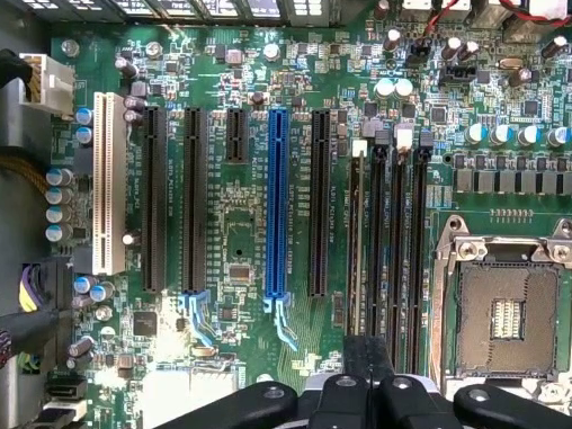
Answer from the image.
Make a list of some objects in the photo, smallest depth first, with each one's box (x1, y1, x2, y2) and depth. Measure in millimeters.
1. white PCI slot: [92, 92, 127, 275], 203 mm
2. silver capacitor: [383, 28, 401, 52], 204 mm
3. silver capacitor: [115, 56, 137, 79], 205 mm
4. black PCIe slot: [366, 138, 387, 336], 206 mm
5. blue PCIe slot: [263, 108, 297, 350], 207 mm
6. black PCIe slot: [406, 145, 431, 374], 207 mm
7. black PCIe slot: [181, 108, 208, 294], 208 mm
8. black PCIe slot: [141, 106, 168, 293], 208 mm
9. black PCIe slot: [309, 109, 331, 297], 209 mm
10. silver capacitor: [547, 127, 571, 148], 209 mm
11. black PCIe slot: [226, 108, 249, 163], 210 mm
12. silver capacitor: [45, 168, 73, 187], 210 mm
13. silver capacitor: [44, 187, 73, 205], 210 mm
14. silver capacitor: [45, 205, 72, 224], 211 mm
15. black PCIe slot: [386, 150, 408, 367], 211 mm
16. black PCIe slot: [347, 154, 365, 336], 216 mm
17. silver capacitor: [68, 336, 95, 357], 216 mm
18. silver capacitor: [66, 352, 95, 370], 219 mm

